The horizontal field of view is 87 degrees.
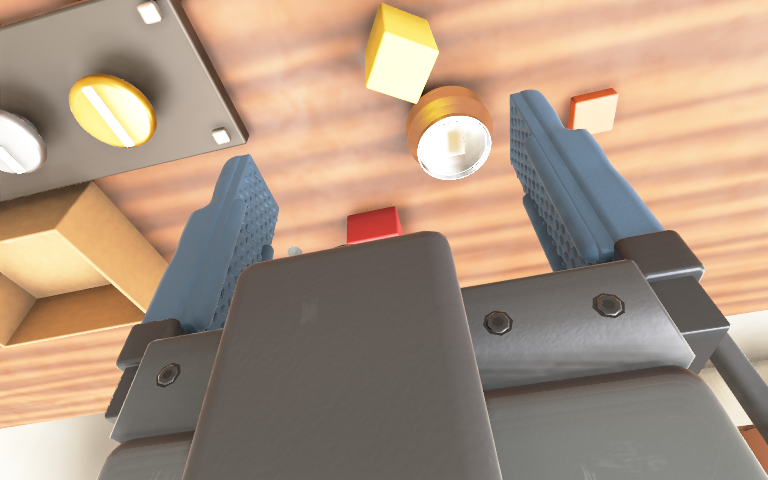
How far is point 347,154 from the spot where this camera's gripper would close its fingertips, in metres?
0.153

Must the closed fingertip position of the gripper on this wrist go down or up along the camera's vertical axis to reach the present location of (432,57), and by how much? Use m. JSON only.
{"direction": "up", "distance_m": 0.061}

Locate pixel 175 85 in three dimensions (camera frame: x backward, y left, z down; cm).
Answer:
(-24.8, 12.7, -9.4)

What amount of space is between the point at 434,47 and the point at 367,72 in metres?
0.038

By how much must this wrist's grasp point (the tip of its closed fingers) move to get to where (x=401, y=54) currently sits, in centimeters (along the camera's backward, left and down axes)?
(-4.9, -0.9, -6.1)

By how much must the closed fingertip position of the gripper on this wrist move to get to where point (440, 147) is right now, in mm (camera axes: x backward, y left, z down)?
(-101, -36, -26)

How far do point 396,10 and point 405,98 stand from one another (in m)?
0.054

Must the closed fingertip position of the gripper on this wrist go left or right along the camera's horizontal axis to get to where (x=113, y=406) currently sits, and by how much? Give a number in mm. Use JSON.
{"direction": "left", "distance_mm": 57}

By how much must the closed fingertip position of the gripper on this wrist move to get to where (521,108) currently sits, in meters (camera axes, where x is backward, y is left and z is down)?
(0.024, -0.045, -0.011)

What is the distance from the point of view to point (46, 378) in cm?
51.0

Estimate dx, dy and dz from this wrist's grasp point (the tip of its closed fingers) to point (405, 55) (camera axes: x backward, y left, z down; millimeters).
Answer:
(-50, -11, -61)

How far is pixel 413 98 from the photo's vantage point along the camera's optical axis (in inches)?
8.70

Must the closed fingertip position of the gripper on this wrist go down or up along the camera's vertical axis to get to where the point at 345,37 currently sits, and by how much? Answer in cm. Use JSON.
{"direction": "up", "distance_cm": 9.0}

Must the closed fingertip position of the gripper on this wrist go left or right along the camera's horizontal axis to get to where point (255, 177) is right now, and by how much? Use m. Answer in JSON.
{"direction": "left", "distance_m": 0.048}

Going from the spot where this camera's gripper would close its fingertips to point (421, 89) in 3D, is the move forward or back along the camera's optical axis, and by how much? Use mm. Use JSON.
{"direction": "forward", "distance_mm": 63}

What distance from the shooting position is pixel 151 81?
246mm

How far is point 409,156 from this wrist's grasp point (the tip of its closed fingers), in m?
0.155

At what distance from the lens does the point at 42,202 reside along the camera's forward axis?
299 mm

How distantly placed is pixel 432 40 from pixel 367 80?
0.040m

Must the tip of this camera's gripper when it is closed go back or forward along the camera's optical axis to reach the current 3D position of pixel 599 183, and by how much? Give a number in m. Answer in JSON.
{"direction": "back", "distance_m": 0.056}
